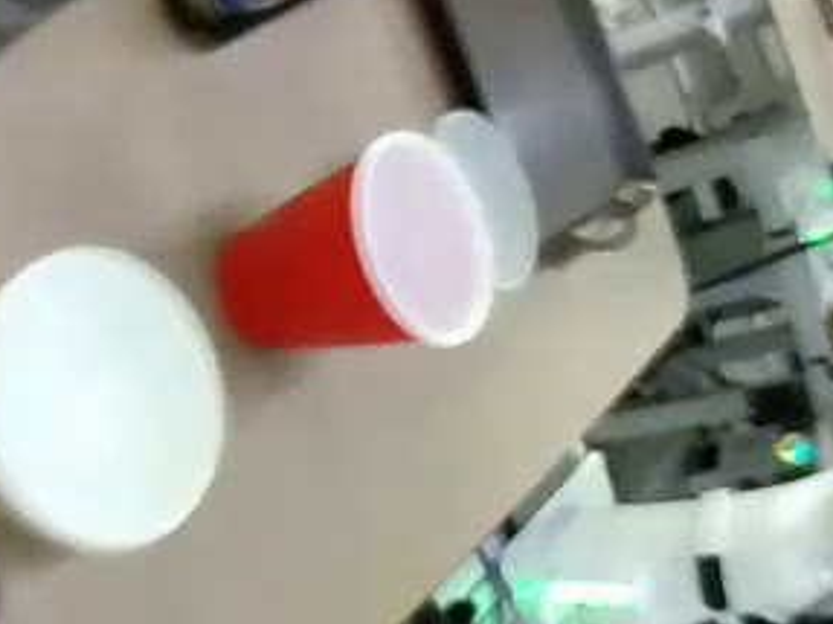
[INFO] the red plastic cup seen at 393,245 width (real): 8.1 cm.
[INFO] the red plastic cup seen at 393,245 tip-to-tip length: 12.5 cm.
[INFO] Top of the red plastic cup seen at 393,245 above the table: 10.5 cm.
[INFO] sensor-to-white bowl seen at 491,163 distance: 66.9 cm.
